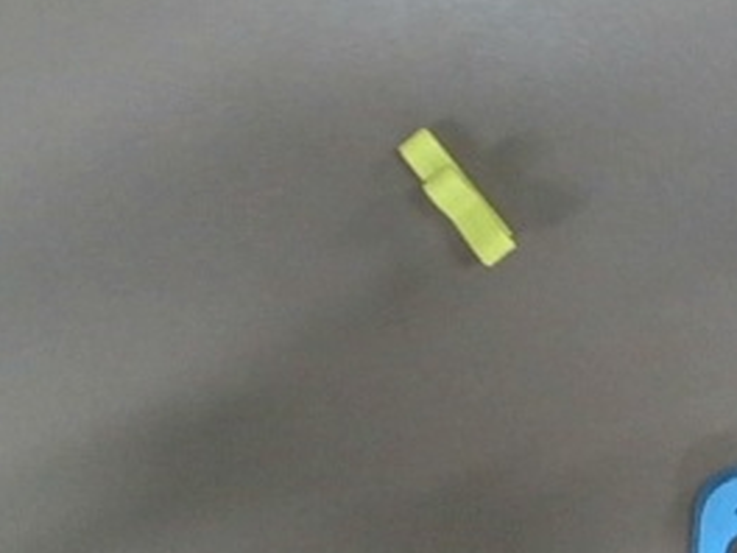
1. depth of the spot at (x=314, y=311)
10.5 inches
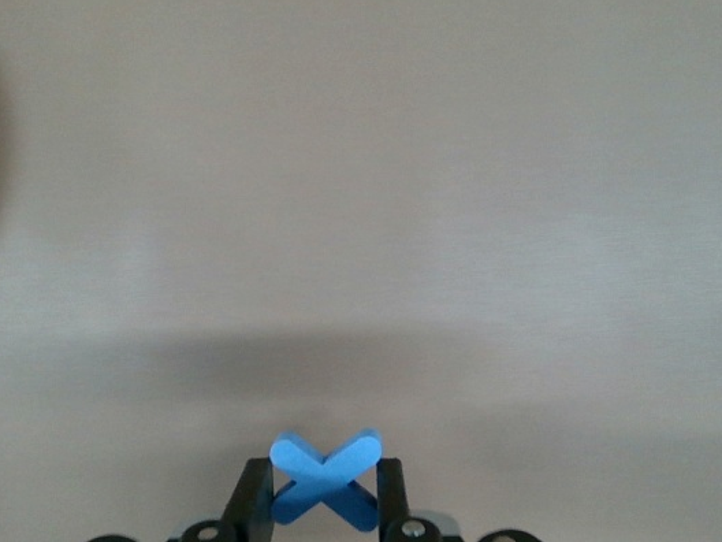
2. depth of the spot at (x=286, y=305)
10.0 inches
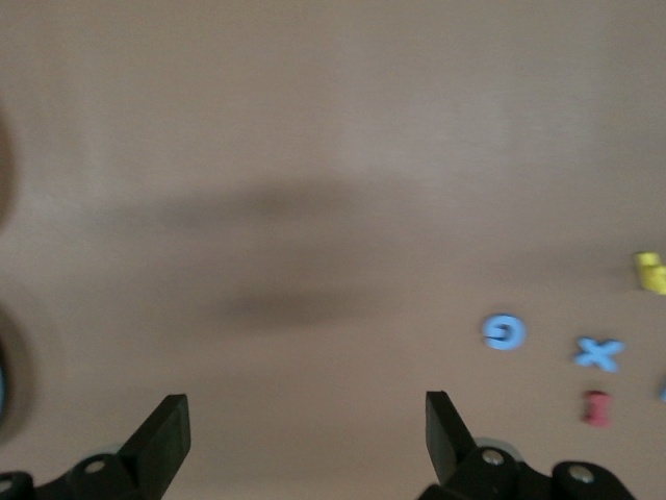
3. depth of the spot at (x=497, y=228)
13.3 inches
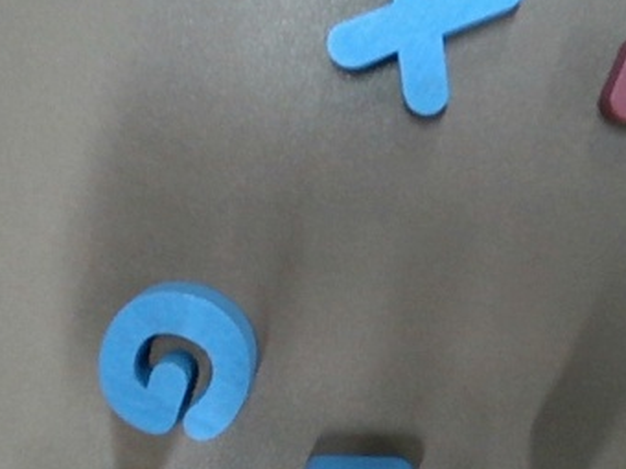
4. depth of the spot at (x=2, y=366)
6.2 inches
